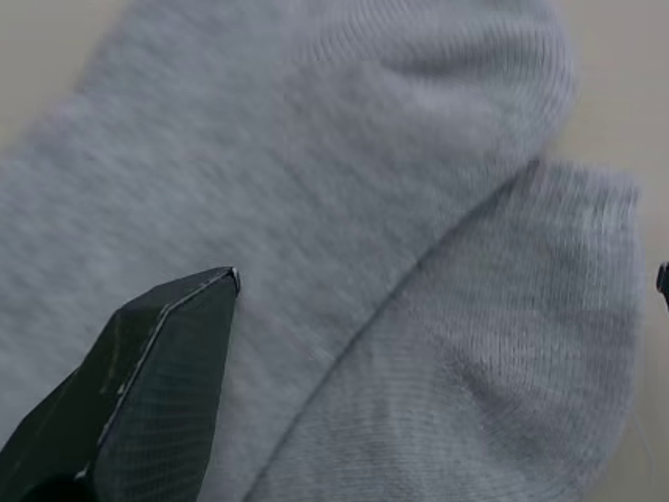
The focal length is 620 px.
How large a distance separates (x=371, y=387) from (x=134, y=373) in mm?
45

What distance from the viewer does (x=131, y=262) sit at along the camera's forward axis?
110mm

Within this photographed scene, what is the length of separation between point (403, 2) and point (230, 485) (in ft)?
0.308

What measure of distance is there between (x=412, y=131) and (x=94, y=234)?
5.9cm

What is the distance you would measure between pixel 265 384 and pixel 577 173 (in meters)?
0.064

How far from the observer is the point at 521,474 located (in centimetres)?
9.4

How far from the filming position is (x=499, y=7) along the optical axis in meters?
0.115

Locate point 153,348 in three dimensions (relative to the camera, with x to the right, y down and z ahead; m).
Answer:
(-0.020, 0.011, 0.070)

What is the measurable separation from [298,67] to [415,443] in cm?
7.2

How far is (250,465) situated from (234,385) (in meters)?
0.012

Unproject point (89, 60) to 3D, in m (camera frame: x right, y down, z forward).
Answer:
(-0.050, -0.039, 0.127)

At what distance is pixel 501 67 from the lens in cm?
11.0

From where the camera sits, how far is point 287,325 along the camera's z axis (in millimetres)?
103

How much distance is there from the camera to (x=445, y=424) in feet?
0.323

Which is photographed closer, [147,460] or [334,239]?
[147,460]

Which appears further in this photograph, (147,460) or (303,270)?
(303,270)

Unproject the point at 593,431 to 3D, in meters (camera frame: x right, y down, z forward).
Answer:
(0.040, 0.028, 0.093)

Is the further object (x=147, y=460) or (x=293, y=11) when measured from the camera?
(x=293, y=11)

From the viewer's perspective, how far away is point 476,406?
0.323ft

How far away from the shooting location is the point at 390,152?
0.108 meters

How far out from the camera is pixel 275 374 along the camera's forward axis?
0.332 ft
